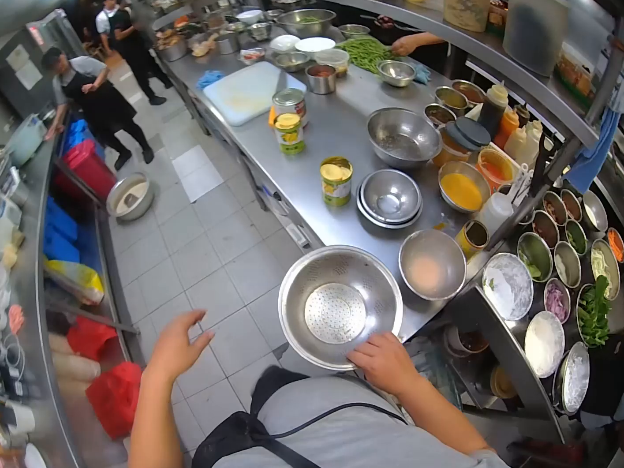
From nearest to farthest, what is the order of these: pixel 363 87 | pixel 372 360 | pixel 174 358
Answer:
1. pixel 174 358
2. pixel 372 360
3. pixel 363 87

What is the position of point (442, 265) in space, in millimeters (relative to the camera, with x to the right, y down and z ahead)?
(324, 73, 614)

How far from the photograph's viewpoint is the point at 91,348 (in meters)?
1.143

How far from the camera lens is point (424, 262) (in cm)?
61.3

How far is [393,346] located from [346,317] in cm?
13.8

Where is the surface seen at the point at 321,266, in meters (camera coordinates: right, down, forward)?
(0.021, 0.066, 0.560)

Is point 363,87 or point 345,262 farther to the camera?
point 363,87

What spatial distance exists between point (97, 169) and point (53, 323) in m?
1.382

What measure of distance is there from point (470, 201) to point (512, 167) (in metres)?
0.210

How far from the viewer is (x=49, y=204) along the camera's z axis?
1254 mm

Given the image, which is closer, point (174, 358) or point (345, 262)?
point (174, 358)

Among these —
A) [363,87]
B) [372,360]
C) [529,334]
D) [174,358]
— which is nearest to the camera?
[174,358]

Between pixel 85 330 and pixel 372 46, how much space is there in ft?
7.557

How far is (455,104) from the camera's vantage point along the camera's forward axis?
86.6 cm

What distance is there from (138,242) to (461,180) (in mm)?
2125

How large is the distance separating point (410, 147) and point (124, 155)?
2816 mm

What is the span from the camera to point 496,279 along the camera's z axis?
60.8cm

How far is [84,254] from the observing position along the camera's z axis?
1.521 metres

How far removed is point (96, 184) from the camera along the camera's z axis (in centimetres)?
182.3

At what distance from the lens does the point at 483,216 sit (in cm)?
58.7

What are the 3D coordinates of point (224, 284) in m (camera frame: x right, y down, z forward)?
(-0.539, 0.314, 1.606)

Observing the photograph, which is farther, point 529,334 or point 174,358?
point 529,334

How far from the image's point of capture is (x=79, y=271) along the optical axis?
122.9cm
